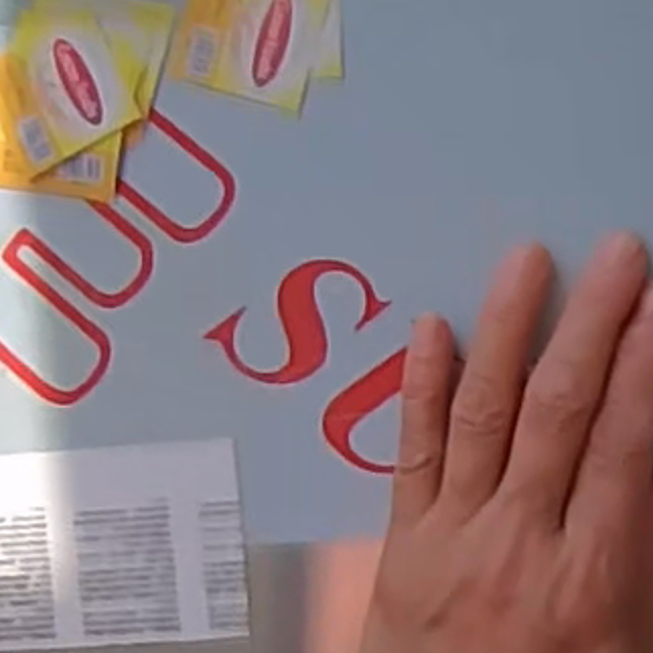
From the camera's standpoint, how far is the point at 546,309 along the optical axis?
1.139 ft

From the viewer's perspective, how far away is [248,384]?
376mm

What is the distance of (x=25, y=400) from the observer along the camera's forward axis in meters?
0.39

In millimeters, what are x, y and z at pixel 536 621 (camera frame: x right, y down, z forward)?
(54, 75, 323)

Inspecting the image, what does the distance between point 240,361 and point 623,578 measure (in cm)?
12.7

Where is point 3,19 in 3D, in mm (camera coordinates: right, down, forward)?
(-102, -97, 383)

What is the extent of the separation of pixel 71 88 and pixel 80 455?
11.3 centimetres

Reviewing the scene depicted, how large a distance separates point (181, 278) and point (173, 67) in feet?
0.21

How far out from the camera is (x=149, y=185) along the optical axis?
37.6cm

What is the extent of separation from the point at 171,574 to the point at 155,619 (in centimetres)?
1.4

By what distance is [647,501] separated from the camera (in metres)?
0.33

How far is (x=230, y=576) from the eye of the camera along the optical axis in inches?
15.07

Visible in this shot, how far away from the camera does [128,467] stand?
386 millimetres

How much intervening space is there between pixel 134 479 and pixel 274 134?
114 millimetres

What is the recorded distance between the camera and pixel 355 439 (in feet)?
1.22

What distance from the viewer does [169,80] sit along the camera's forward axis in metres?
0.37

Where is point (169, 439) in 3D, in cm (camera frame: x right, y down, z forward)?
(-4.8, 3.4, 38.3)
